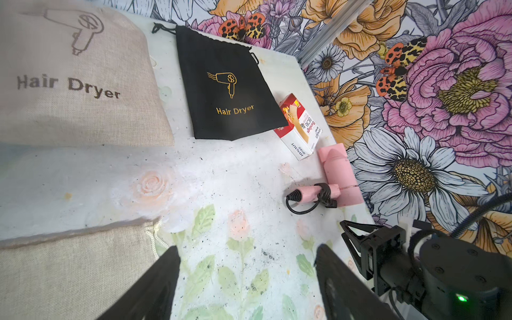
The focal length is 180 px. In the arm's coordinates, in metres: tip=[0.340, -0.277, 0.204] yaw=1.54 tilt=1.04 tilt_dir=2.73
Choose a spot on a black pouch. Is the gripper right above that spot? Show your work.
Black pouch: at (233, 108)
Spot straight below the gripper: (173, 251)
Error right in the picture ≈ 0.080 m
Error up in the picture ≈ 0.266 m
Picture right, in the arm's axes = (cos(yaw), sin(yaw)) = (cos(1.54), sin(1.54)) = (0.031, 1.000)
Picture up, in the arm's axes = (-sin(yaw), cos(yaw)) = (-1.000, 0.031)
Move = error right × picture right + error up × picture up = 0.080 × (0.031, 1.000) + 0.266 × (-1.000, 0.031) = (-0.264, 0.088) m
New position = tip + move = (0.340, -0.277) + (-0.264, 0.088) = (0.076, -0.189) m
Distance to move = √((-0.264)² + 0.088²) = 0.278 m
Lined up (within 0.02 m)? 0.278 ≥ 0.02, so no
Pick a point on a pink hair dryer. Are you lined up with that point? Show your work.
Pink hair dryer: at (340, 194)
Spot straight below the gripper: (173, 251)
Error right in the picture ≈ 0.363 m
Error up in the picture ≈ 0.115 m
Picture right, in the arm's axes = (cos(yaw), sin(yaw)) = (cos(1.54), sin(1.54)) = (0.031, 1.000)
Picture up, in the arm's axes = (-sin(yaw), cos(yaw)) = (-1.000, 0.031)
Move = error right × picture right + error up × picture up = 0.363 × (0.031, 1.000) + 0.115 × (-1.000, 0.031) = (-0.104, 0.367) m
New position = tip + move = (0.340, -0.277) + (-0.104, 0.367) = (0.236, 0.090) m
Distance to move = √((-0.104)² + 0.367²) = 0.381 m
Lined up (within 0.02 m)? 0.381 ≥ 0.02, so no
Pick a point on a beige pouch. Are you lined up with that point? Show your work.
Beige pouch: at (79, 89)
Spot straight below the gripper: (173, 251)
Error right in the picture ≈ -0.135 m
Error up in the picture ≈ 0.146 m
Picture right, in the arm's axes = (cos(yaw), sin(yaw)) = (cos(1.54), sin(1.54)) = (0.031, 1.000)
Picture up, in the arm's axes = (-sin(yaw), cos(yaw)) = (-1.000, 0.031)
Move = error right × picture right + error up × picture up = -0.135 × (0.031, 1.000) + 0.146 × (-1.000, 0.031) = (-0.150, -0.130) m
New position = tip + move = (0.340, -0.277) + (-0.150, -0.130) = (0.190, -0.407) m
Distance to move = √((-0.150)² + (-0.130)²) = 0.198 m
Lined up (within 0.02 m)? 0.198 ≥ 0.02, so no
